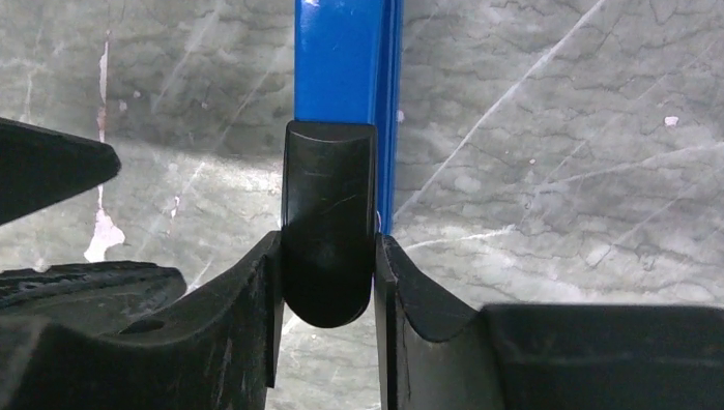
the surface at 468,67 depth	16 cm
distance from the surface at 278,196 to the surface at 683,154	16 cm
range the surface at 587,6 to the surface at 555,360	15 cm
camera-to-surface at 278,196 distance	19 cm
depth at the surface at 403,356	8 cm
